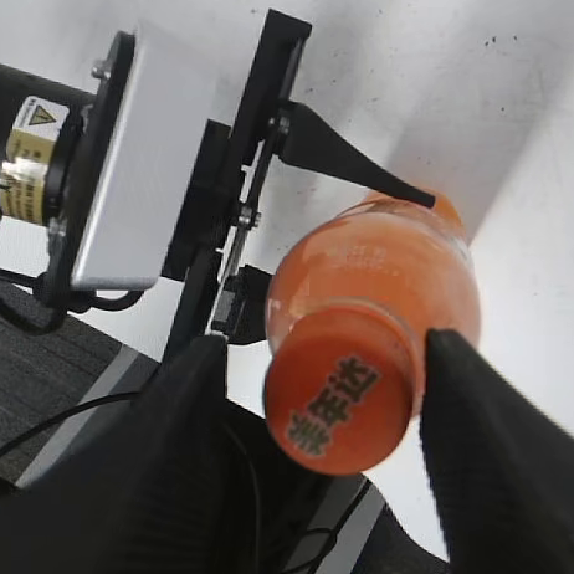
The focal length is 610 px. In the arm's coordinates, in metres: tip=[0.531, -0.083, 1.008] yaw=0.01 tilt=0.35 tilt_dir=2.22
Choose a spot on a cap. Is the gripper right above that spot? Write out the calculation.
Cap: pixel (341, 406)
Where the gripper would land: (326, 381)
Gap right in the picture ≈ 0.005 m
Gap up in the picture ≈ -0.001 m
Picture right, in the arm's axes = (cos(yaw), sin(yaw)) = (cos(0.01), sin(0.01)) = (1.000, 0.010)
Picture up, in the arm's axes = (-sin(yaw), cos(yaw)) = (-0.010, 1.000)
Move = gap right × picture right + gap up × picture up = 0.005 × (1.000, 0.010) + (-0.001) × (-0.010, 1.000) = (0.005, -0.001) m
Goal = tip + move = (0.531, -0.083) + (0.005, -0.001) = (0.536, -0.084) m
Length of the move = √(0.005² + (-0.001)²) = 0.005 m
Lined up (within 0.02 m)? 0.005 < 0.02, so yes
